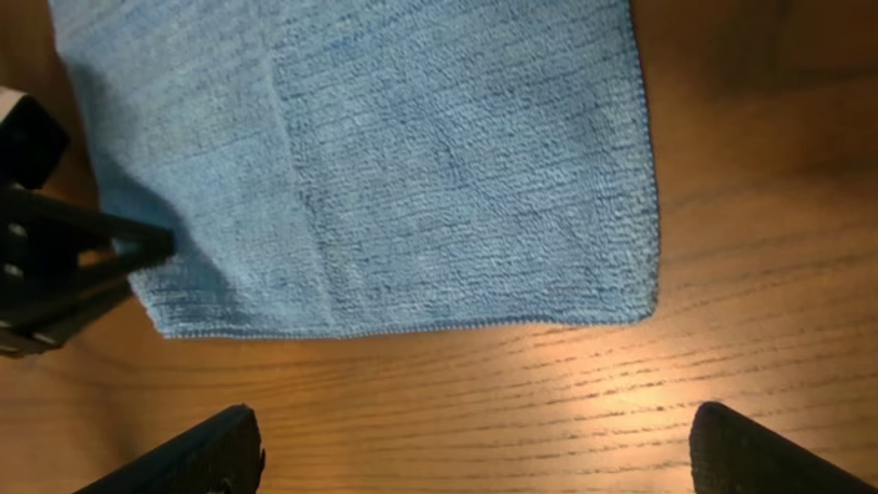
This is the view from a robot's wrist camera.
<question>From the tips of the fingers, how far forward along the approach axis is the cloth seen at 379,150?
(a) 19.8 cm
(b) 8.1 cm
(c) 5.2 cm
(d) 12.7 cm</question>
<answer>d</answer>
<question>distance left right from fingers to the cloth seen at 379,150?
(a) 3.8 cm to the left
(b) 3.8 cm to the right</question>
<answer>a</answer>
